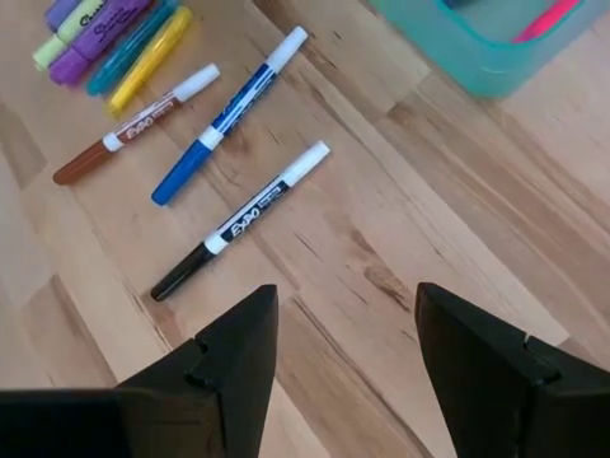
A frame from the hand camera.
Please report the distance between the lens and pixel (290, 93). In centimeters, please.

25

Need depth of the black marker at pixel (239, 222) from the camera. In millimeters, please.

235

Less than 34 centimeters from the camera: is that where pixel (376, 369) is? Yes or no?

Yes

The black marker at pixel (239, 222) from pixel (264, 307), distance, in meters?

0.15

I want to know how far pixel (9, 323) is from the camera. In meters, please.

0.29

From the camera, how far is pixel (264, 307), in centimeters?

9

